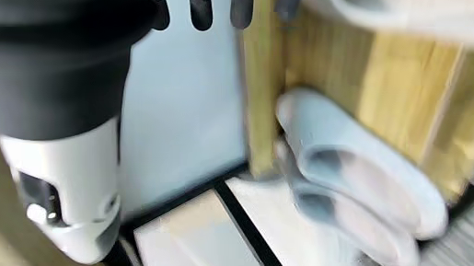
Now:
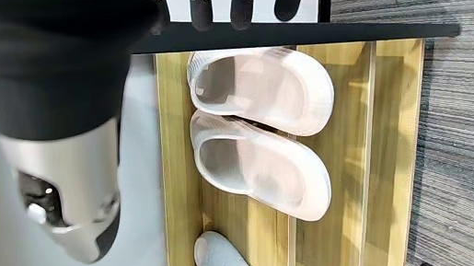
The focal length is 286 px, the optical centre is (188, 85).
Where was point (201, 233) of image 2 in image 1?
[285, 89]
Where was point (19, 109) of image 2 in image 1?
on the gripper
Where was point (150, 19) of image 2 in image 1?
on the gripper
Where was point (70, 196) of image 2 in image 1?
on the gripper
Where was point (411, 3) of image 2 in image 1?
out of view
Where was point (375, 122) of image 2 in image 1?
out of view
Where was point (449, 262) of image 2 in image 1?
out of view
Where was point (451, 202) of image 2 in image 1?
out of view
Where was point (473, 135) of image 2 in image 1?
out of view
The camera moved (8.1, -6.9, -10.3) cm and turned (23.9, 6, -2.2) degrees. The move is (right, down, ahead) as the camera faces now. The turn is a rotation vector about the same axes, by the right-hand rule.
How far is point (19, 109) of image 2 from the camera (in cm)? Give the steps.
In image 1: it moves with the camera, so can't triangulate
Estimated depth ~ 5.2 cm
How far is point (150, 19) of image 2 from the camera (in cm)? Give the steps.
In image 1: it moves with the camera, so can't triangulate
Estimated depth ~ 6.1 cm
